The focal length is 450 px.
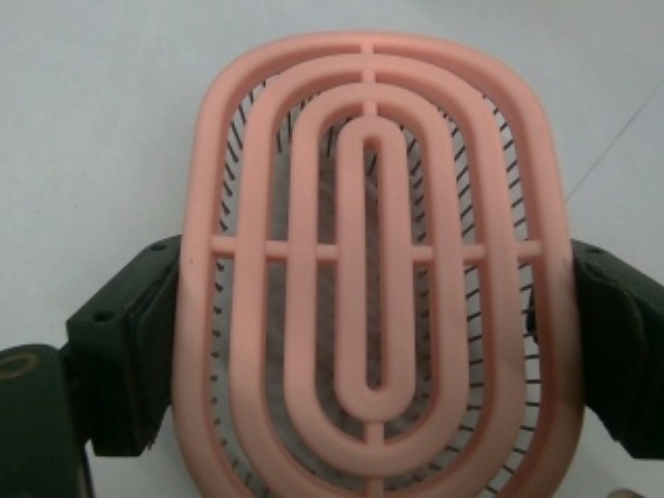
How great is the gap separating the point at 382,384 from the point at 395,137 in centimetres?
4.5

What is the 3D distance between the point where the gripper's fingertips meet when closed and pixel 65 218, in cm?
8.0

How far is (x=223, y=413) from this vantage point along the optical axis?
96 millimetres

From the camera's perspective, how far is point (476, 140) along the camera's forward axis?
0.084m

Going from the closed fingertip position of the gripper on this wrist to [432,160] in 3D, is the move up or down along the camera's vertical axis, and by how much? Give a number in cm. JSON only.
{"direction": "up", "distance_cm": 2.3}

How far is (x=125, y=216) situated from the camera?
4.67 inches

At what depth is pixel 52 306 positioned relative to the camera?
0.111 meters

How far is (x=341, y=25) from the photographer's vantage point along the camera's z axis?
140 millimetres

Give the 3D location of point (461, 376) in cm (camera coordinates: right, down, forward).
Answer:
(2.1, 2.1, 7.3)

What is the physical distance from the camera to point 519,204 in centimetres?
8.4

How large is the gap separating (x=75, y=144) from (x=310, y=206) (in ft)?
0.267

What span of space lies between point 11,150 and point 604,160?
16.9cm

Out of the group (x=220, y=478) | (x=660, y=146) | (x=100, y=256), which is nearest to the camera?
(x=220, y=478)

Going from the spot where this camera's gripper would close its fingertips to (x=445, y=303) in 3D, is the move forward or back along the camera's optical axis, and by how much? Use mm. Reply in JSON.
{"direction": "back", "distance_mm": 36}

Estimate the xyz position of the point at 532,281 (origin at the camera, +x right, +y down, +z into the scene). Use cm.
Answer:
(3.5, 0.6, 7.8)

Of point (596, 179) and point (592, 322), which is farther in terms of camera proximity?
point (596, 179)

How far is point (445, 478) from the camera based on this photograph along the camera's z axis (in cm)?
7.0

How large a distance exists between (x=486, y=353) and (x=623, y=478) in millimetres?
72

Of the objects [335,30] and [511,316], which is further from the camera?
[335,30]

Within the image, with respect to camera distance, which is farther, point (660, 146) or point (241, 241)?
point (660, 146)

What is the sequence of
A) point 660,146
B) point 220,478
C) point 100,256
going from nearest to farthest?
point 220,478 < point 100,256 < point 660,146

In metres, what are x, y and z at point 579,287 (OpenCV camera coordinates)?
(0.041, 0.006, 0.074)

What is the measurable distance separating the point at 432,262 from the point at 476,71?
0.041 m

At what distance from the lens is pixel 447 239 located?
0.079 m

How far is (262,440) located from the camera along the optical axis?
0.233ft

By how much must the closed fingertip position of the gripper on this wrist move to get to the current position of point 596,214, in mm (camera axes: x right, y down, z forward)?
(68, -16, 18)

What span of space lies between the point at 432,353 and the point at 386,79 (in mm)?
55
